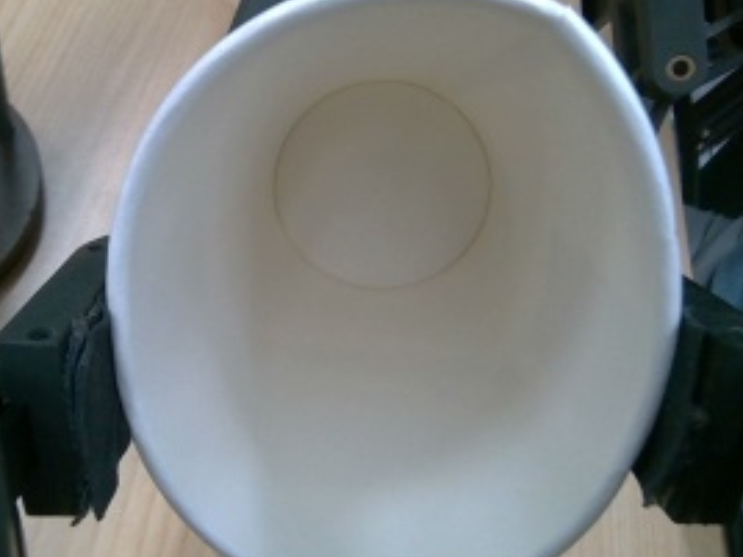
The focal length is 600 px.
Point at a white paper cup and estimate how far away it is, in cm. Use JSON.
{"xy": [395, 267], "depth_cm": 12.7}
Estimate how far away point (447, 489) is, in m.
0.087
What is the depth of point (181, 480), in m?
0.079
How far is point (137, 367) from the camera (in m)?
0.078
